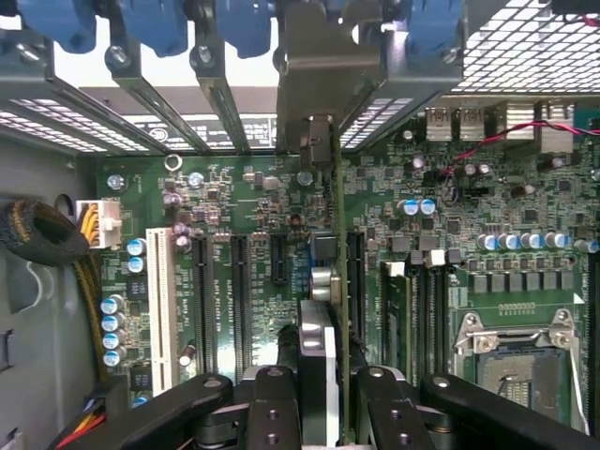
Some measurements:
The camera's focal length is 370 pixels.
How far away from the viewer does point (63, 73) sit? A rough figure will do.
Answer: It's 9cm away.
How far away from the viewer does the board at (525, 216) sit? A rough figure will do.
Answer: It's 21cm away.
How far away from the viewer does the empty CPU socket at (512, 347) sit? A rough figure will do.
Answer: It's 21cm away.
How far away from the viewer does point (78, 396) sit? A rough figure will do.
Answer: It's 18cm away.
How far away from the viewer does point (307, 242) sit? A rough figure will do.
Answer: It's 20cm away.
